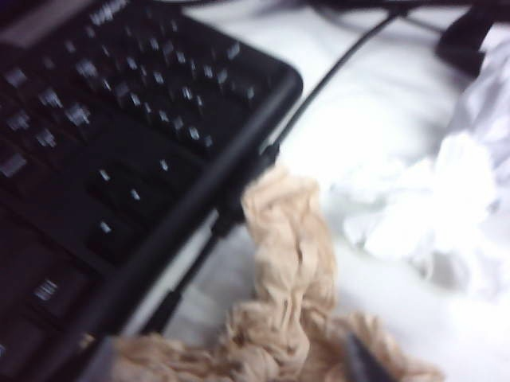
1. For the next grasp on the keyboard seen at (133, 111), shift left or shift right?
Left.
2. Gripper-frame vertical error to the keyboard seen at (133, 111)?
Up: 3.0 cm.
3. I need the approach-axis distance from the fingertips to the keyboard seen at (133, 111).
Around 10.0 cm.
